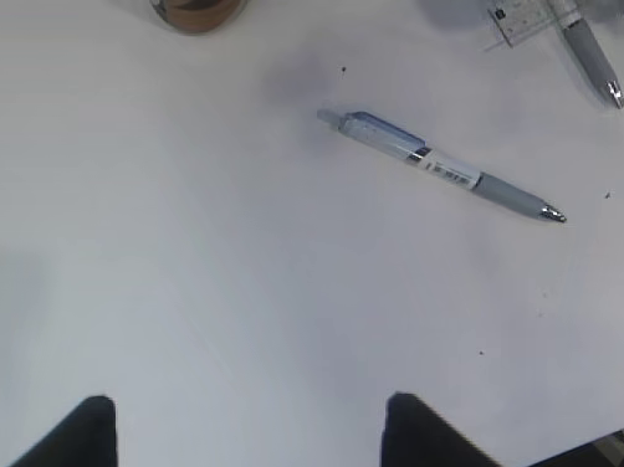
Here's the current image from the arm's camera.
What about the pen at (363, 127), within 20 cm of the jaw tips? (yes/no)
no
